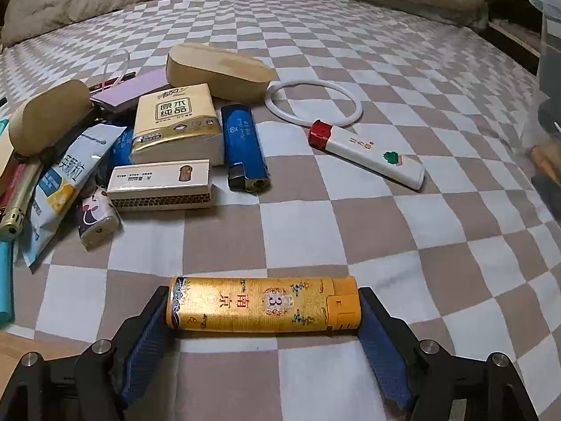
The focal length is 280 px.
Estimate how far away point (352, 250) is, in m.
0.126
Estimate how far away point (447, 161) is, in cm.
17.3
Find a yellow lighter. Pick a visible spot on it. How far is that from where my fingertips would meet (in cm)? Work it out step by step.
Where the fingertips would meet: pixel (268, 295), depth ≈ 12.9 cm
Yellow lighter: pixel (200, 303), depth ≈ 9.9 cm
Forward = object depth − fingertip depth = 9.9 − 12.9 = -3.0 cm
Right of the fingertips ≈ -2.6 cm
Down from the fingertips ≈ -0.4 cm
Total distance = √(forward² + right² + down²) = √((-3.0)² + (-2.6)² + (-0.4)²) = 4.0 cm
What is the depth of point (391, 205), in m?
0.144
